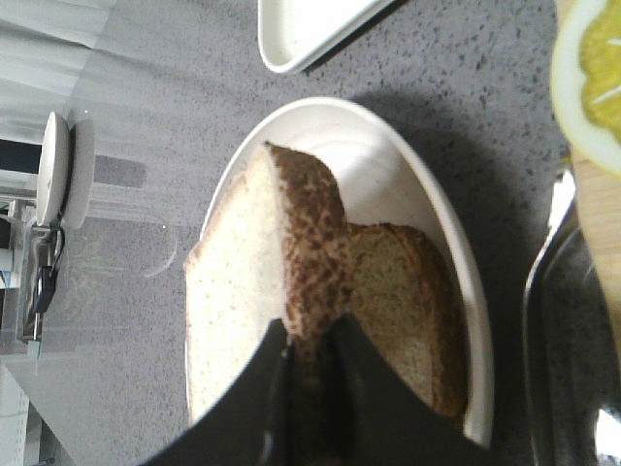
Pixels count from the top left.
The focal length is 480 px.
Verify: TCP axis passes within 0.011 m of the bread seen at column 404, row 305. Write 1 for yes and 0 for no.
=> 0
